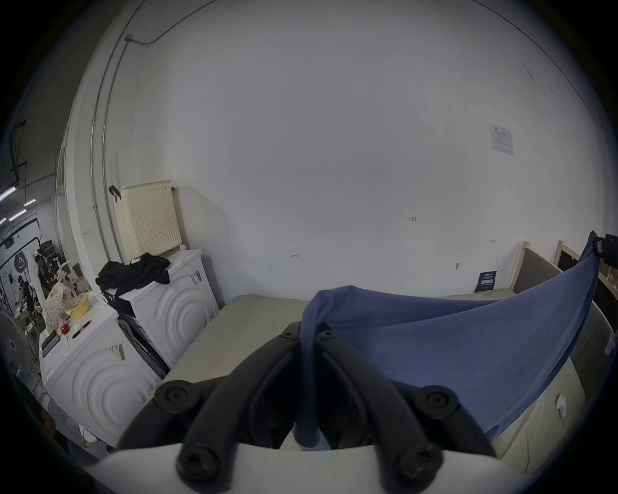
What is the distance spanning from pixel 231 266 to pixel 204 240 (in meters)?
0.267

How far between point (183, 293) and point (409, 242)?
4.194 ft

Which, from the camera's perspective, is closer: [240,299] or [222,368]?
[222,368]

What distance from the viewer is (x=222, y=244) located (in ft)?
3.630

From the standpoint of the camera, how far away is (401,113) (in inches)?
25.99

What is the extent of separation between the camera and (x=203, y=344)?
2.352 feet

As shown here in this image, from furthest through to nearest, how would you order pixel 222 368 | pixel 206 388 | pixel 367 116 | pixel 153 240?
pixel 153 240
pixel 367 116
pixel 222 368
pixel 206 388

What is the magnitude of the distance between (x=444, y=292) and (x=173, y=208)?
6.056 feet

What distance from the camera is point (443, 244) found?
0.840 meters

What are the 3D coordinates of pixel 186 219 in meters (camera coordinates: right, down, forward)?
(-0.874, -0.204, 1.097)

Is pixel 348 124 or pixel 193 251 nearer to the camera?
pixel 348 124

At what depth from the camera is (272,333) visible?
81.0cm

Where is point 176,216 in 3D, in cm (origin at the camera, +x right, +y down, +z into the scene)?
(-98.3, -22.9, 110.8)

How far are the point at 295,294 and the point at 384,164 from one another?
0.893 meters

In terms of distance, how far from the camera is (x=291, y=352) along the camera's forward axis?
79 millimetres

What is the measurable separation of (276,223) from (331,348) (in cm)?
94.4

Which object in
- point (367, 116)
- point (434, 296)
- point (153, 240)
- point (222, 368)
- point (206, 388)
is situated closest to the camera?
point (206, 388)

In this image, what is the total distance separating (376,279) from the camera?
98.4 cm

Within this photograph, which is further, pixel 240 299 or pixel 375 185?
pixel 240 299

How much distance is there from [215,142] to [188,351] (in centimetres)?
115.3

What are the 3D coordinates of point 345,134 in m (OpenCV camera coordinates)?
(0.174, -0.547, 0.760)

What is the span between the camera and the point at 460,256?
836 millimetres

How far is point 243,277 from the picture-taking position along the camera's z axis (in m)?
1.163
